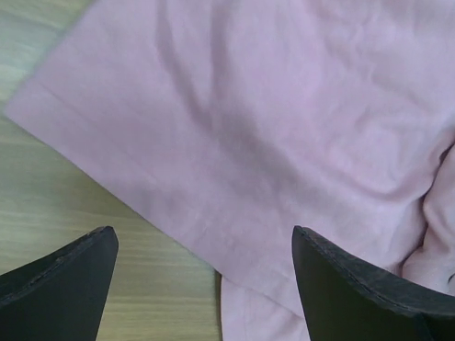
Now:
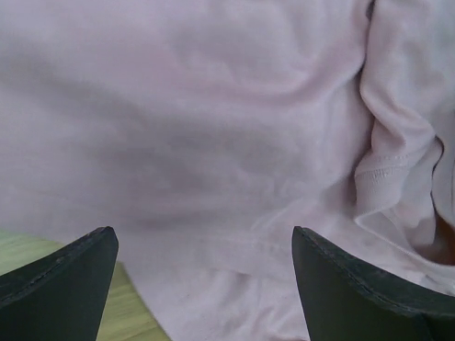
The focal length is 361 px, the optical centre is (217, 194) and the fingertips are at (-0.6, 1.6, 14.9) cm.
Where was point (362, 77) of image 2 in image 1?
[426, 198]
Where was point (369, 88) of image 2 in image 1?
[431, 207]
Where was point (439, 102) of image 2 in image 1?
out of view
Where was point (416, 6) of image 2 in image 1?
out of view
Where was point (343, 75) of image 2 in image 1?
[416, 193]
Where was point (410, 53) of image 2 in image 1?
out of view
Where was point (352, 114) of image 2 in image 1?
[413, 220]
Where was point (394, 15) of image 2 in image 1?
out of view
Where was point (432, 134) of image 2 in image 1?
out of view
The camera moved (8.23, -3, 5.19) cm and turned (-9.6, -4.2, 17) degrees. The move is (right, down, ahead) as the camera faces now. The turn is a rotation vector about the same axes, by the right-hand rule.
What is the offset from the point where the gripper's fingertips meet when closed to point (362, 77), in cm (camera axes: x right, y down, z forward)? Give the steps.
Same point in image 1: (426, 198)
Lens distortion: small
Without the rotation = (426, 198) rotated by (9.6, 4.2, -17) degrees = (451, 66)
Parallax in x = 451 − 362 = 89 px
Pixels from centre = 451 − 217 = 234 px
Depth = (focal length × move right − pixels from centre × move ahead) / parallax = (361 × 8.23 − 234 × 5.19) / 89 = (2971.03 − 1214.46) / 89 = 1756.57 / 89 = 19.7 cm
Right of the camera = (x − centre x) × depth / focal length = (362 − 217) × 19.7 / 361 = 7.9 cm
Down from the camera = (y − centre y) × depth / focal length = (77 − 194) × 19.7 / 361 = -6.4 cm
Offset = (right, down, depth) − fingertips = (7.9, -6.4, 19.7) − (-0.6, 1.6, 14.9) = (8.5, -8.0, 4.8) cm
Between the fingers? no
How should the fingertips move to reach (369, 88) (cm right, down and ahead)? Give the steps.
Same point in image 1: (431, 207)
Lens distortion: small
Without the rotation = (431, 207) rotated by (9.6, 4.2, -17) degrees = (458, 74)
Parallax in x = 458 − 369 = 89 px
Pixels from centre = 458 − 217 = 241 px
Depth = (focal length × move right − pixels from centre × move ahead) / parallax = (361 × 8.23 − 241 × 5.19) / 89 = (2971.03 − 1250.79) / 89 = 1720.24 / 89 = 19.3 cm
Right of the camera = (x − centre x) × depth / focal length = (369 − 217) × 19.3 / 361 = 8.1 cm
Down from the camera = (y − centre y) × depth / focal length = (88 − 194) × 19.3 / 361 = -5.7 cm
Offset = (right, down, depth) − fingertips = (8.1, -5.7, 19.3) − (-0.6, 1.6, 14.9) = (8.7, -7.3, 4.4) cm
Between the fingers? no
